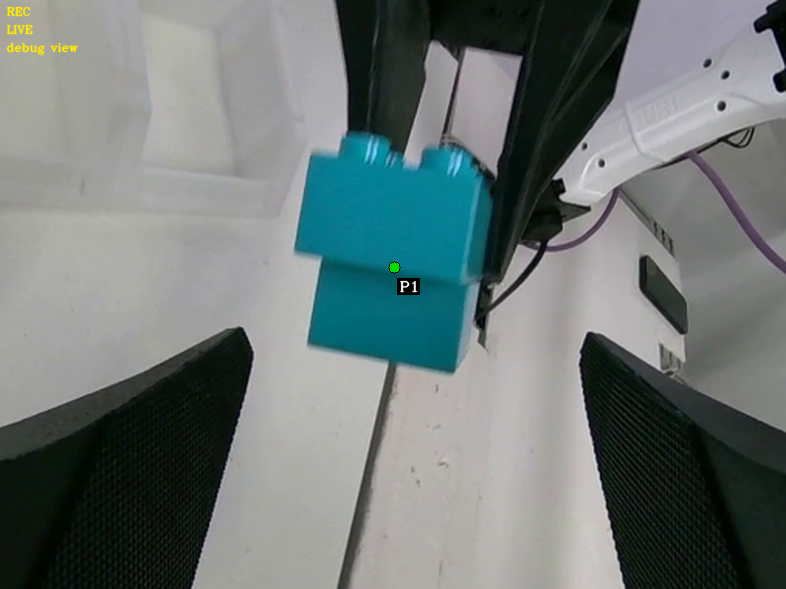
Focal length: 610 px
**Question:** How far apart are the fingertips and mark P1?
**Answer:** 4.7 cm

